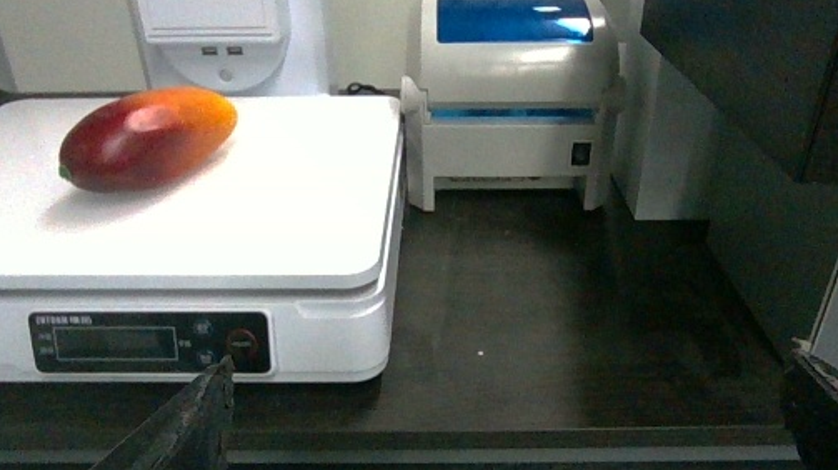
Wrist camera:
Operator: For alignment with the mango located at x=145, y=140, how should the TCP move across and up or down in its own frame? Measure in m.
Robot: Left: 0.189 m, down: 0.087 m
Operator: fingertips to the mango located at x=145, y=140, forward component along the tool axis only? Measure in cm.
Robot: 29.8 cm
